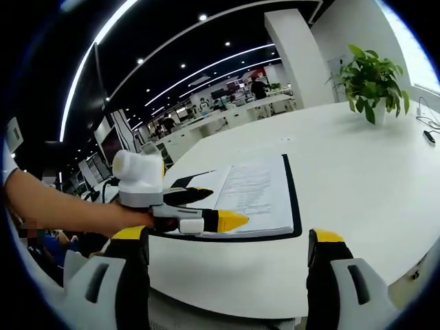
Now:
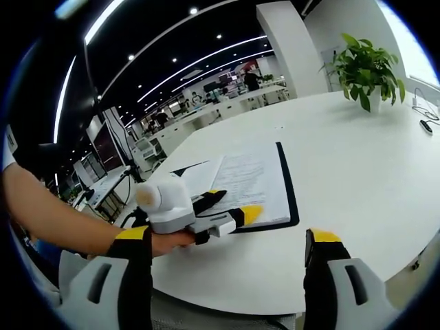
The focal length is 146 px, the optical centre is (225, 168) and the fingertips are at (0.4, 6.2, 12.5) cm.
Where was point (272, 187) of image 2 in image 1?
[277, 198]
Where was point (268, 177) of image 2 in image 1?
[274, 188]
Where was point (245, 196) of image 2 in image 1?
[252, 207]
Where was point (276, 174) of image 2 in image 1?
[282, 186]
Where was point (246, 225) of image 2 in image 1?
[251, 234]
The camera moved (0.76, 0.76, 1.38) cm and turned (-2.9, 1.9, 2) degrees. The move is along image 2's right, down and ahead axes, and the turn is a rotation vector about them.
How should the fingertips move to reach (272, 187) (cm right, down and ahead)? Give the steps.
Same point in image 1: (277, 198)
Lens distortion: small
With the camera's turn undone = (277, 198) rotated by (2.9, -1.9, -2) degrees = (272, 188)
Disparity in y = 188 − 187 = 1 px, too small to triangulate
Estimated depth ≈ 28.6 cm
Right of the camera ≈ 9.5 cm
Down from the camera ≈ 3.8 cm
From the fingertips = (right, down, depth) − fingertips = (9.5, 3.8, 28.6) − (0.4, 6.2, 12.5) = (9.1, -2.4, 16.1) cm
Is that point where the fingertips would close? no
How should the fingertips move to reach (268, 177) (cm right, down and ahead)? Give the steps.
Same point in image 1: (274, 188)
Lens distortion: small
With the camera's turn undone = (274, 188) rotated by (2.9, -1.9, -2) degrees = (269, 179)
Disparity in y = 179 − 177 = 2 px, too small to triangulate
Estimated depth ≈ 32.0 cm
Right of the camera ≈ 9.7 cm
Down from the camera ≈ 1.9 cm
From the fingertips = (right, down, depth) − fingertips = (9.7, 1.9, 32.0) − (0.4, 6.2, 12.5) = (9.3, -4.3, 19.5) cm
Is that point where the fingertips would close? no
